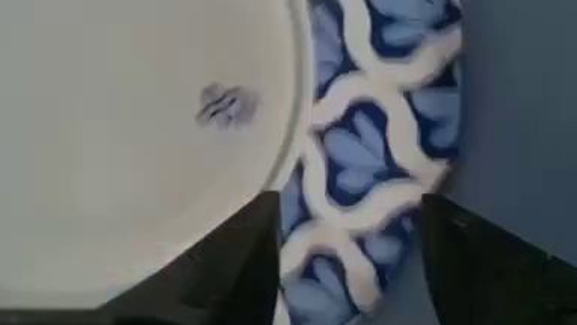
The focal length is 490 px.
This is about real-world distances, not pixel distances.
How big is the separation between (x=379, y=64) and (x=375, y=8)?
16mm

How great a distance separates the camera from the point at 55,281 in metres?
0.16

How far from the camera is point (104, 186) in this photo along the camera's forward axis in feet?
0.53

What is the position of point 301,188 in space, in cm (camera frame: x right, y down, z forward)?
(0.4, 0.7, 14.7)

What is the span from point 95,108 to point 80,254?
4.8cm

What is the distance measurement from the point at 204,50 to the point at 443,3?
7.1cm

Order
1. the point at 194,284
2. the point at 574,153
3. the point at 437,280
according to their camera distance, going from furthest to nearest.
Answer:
the point at 574,153, the point at 437,280, the point at 194,284

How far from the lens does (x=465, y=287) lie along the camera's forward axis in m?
0.08

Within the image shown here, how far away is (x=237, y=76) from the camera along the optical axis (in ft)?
0.49

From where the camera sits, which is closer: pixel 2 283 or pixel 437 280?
pixel 437 280

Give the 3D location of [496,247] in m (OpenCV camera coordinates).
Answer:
(0.032, 0.013, 0.076)

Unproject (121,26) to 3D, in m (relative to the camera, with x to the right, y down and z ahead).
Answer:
(-0.052, -0.043, 0.152)

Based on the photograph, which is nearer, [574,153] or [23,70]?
[574,153]

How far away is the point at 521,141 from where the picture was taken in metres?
0.12

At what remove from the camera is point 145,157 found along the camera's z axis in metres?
0.16

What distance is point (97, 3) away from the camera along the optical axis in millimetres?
152

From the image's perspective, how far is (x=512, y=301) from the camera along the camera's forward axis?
0.217 feet

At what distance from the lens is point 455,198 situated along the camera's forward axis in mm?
135

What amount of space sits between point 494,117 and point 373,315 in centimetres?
6.7

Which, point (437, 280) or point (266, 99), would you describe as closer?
point (437, 280)

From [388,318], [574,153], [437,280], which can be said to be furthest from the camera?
[388,318]

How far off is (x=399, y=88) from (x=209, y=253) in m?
0.08
